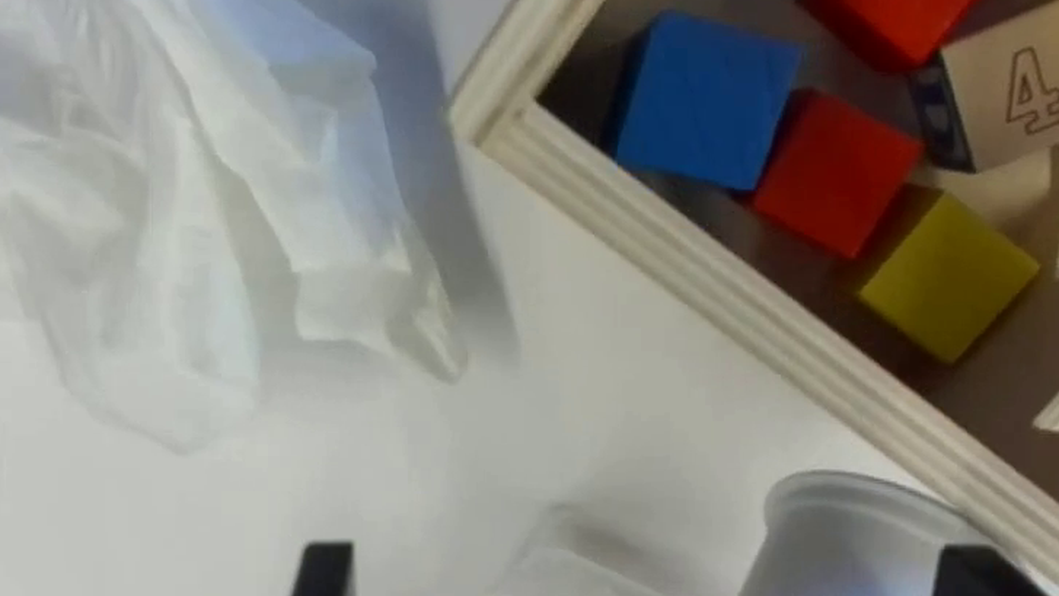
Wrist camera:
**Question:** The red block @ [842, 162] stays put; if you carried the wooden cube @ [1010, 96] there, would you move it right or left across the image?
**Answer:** left

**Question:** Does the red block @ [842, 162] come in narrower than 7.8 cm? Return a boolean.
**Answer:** true

